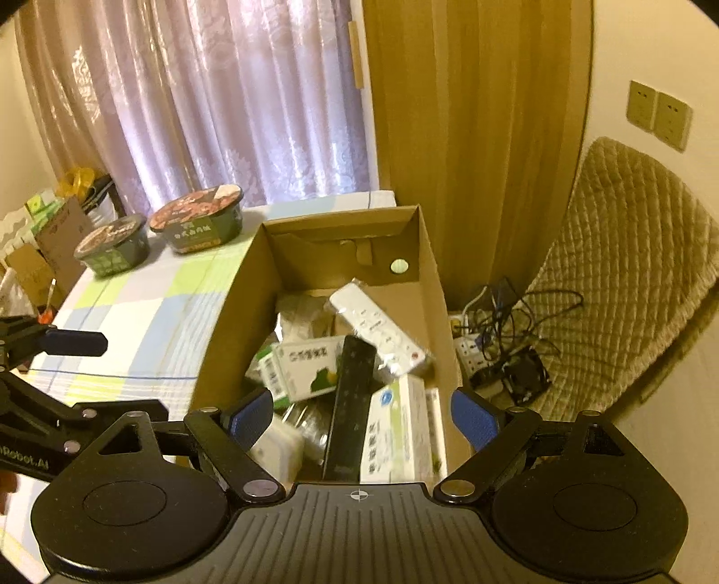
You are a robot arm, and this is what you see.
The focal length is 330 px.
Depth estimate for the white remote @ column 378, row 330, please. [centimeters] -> approx. 37.2 centimeters
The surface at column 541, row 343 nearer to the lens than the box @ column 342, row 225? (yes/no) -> no
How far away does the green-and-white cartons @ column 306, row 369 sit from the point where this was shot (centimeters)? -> approx. 31.2 centimeters
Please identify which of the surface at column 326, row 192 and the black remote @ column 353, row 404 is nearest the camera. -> the black remote @ column 353, row 404
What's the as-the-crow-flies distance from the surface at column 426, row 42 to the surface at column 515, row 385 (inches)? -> approx. 28.8 inches
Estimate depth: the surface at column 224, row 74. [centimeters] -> approx. 111.8 centimeters
